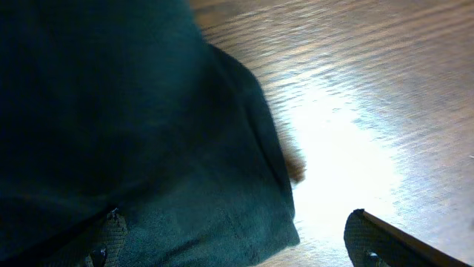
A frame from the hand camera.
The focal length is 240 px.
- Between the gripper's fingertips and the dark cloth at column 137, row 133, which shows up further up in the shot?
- The dark cloth at column 137, row 133 is further up in the shot.
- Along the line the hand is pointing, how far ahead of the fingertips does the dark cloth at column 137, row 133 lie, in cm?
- 0.8 centimeters in the pointing direction.
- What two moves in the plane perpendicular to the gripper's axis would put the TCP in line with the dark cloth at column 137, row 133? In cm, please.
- It's 3.6 centimeters left and 3.4 centimeters up in the gripper's frame.
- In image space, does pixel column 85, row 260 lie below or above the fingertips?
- Pixel column 85, row 260 appears below the fingertips in the image.
